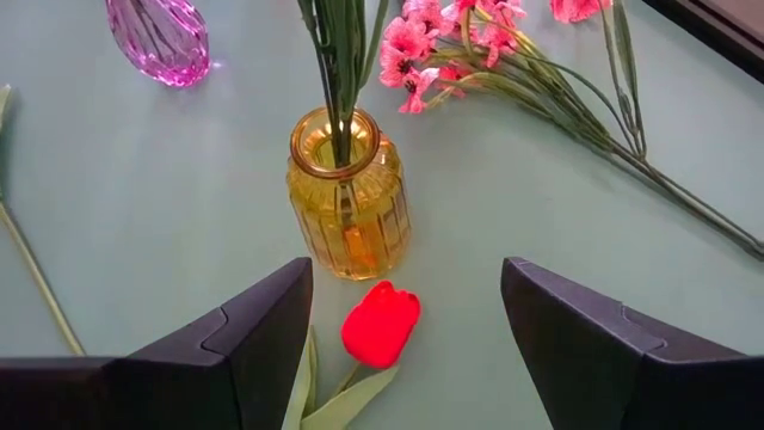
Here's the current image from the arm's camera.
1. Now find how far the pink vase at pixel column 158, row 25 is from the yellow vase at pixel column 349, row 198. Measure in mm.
approximately 210 mm
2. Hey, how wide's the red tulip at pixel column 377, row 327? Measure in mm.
approximately 35 mm
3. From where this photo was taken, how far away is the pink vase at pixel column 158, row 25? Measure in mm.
approximately 267 mm
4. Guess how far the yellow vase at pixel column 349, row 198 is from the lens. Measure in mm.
approximately 172 mm
